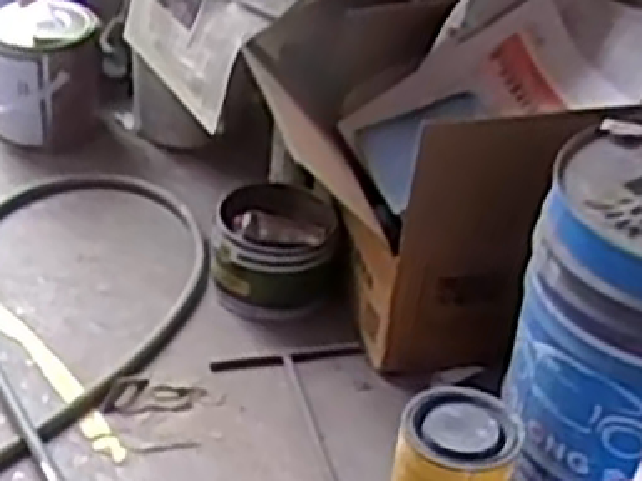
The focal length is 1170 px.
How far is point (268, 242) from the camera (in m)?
1.359
